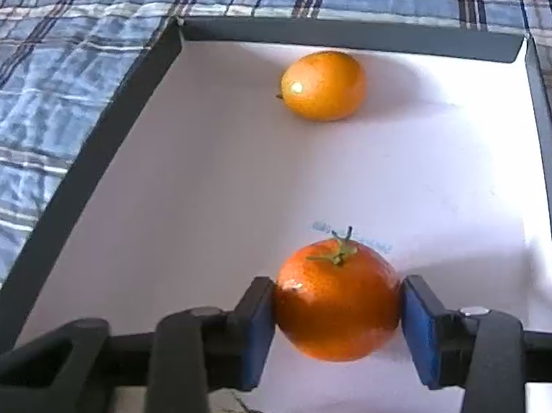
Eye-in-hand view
1. Suppose the yellow-orange oval fruit at <324, 87> and the tangerine at <335, 295> were aligned directly in front of the lens, one behind the other. Which would be hidden, the tangerine at <335, 295> or the yellow-orange oval fruit at <324, 87>?
the yellow-orange oval fruit
2. Switching sharp focus from the yellow-orange oval fruit at <324, 87> to the tangerine at <335, 295>, should the focus distance move farther or nearer?
nearer
